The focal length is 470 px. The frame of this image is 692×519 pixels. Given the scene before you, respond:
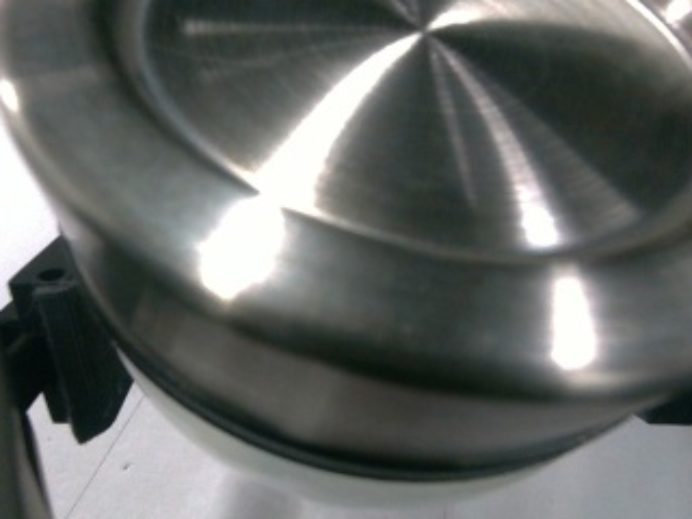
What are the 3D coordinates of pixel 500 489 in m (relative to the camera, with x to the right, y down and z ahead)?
(0.054, 0.081, 0.166)

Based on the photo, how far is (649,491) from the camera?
0.568 ft

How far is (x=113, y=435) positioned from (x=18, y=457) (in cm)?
12.7

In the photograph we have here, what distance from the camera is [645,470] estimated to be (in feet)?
0.581

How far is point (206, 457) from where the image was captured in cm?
16.3

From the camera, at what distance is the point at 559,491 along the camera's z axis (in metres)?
0.170

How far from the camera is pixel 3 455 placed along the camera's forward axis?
51 mm

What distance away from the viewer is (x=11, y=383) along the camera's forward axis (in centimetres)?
6.2

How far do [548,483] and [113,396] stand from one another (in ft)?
0.507

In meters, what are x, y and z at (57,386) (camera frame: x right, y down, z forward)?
(-0.050, 0.022, 0.079)

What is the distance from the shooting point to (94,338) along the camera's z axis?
0.078m

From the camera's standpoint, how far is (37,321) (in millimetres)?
75

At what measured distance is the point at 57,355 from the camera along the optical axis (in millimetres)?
75

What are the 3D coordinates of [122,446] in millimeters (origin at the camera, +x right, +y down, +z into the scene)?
(-79, 66, 161)
